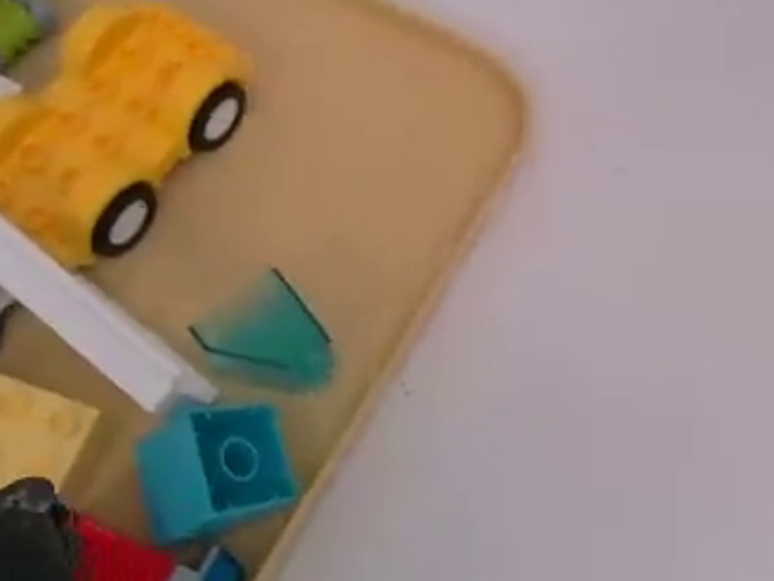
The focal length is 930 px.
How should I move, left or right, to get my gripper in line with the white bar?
Left.

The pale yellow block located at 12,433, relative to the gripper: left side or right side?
Left.

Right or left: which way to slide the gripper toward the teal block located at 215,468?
Left.

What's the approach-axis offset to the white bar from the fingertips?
15.5 cm.

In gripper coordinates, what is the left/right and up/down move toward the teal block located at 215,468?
8.6 cm left; 11.6 cm down.

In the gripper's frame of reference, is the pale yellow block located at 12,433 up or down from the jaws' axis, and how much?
10.7 cm down.

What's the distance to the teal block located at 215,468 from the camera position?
26.8 cm.

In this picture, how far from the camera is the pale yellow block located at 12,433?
26.8 cm.

